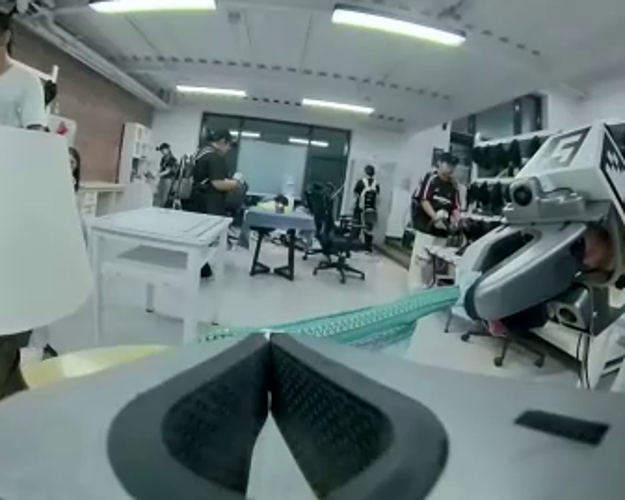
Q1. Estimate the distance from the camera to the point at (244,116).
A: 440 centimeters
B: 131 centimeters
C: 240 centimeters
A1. A

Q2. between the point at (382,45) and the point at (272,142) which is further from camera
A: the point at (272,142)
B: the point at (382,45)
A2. A

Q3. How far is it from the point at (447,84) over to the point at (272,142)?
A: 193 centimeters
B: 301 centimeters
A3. B

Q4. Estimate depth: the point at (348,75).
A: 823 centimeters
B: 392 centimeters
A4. B

